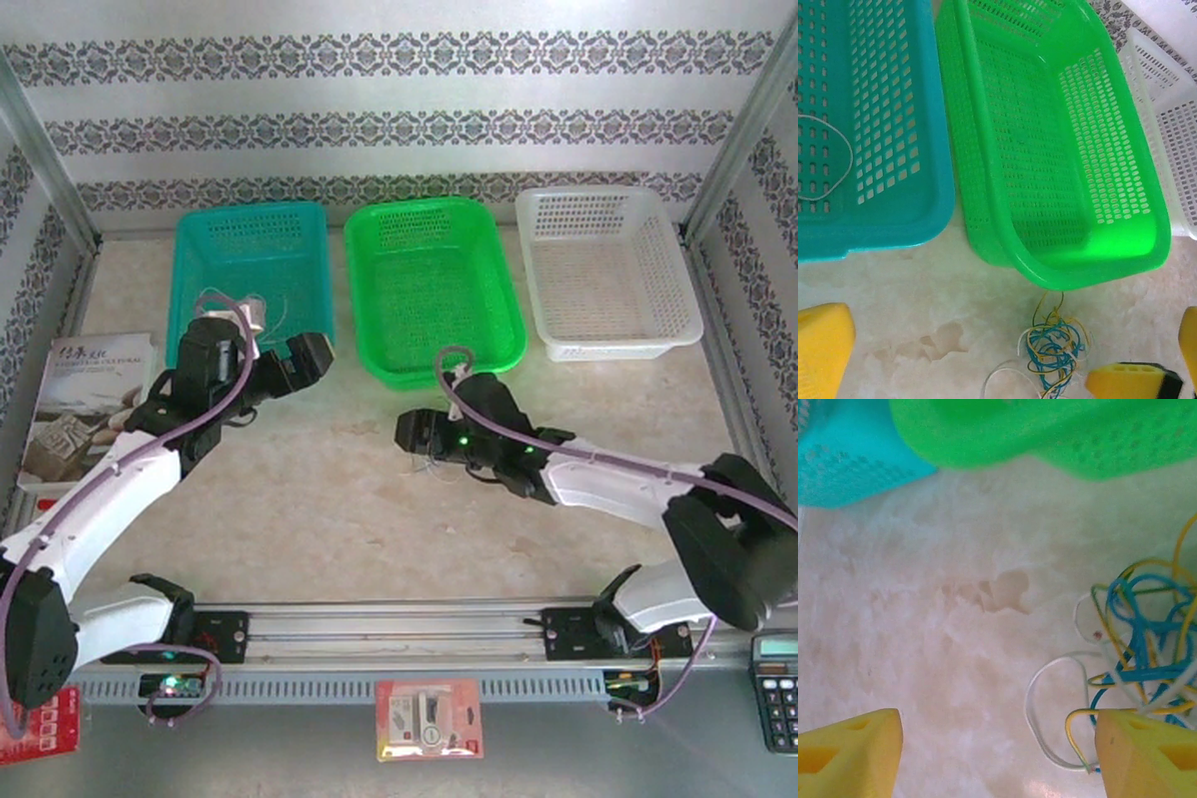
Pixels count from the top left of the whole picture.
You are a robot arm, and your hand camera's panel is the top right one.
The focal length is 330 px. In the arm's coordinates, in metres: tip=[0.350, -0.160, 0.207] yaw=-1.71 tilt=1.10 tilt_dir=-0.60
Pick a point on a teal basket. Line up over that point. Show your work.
Teal basket: at (932, 125)
Going straight down, the gripper lands at: (834, 345)
Error right in the picture: about 0.000 m
Error up in the picture: about 0.123 m
Picture right, in the arm's axes = (cos(yaw), sin(yaw)) = (cos(-1.71), sin(-1.71)) = (-0.139, -0.990)
Picture up, in the arm's axes = (-sin(yaw), cos(yaw)) = (0.990, -0.139)
Move = error right * picture right + error up * picture up = 0.000 * (-0.139, -0.990) + 0.123 * (0.990, -0.139) = (0.122, -0.017) m
Goal = tip + move = (0.350, -0.160) + (0.122, -0.017) = (0.472, -0.177) m
Distance to move = sqrt(0.122^2 + (-0.017)^2) = 0.123 m
Lined up to begin with (within 0.02 m)? 0.123 >= 0.02, so no
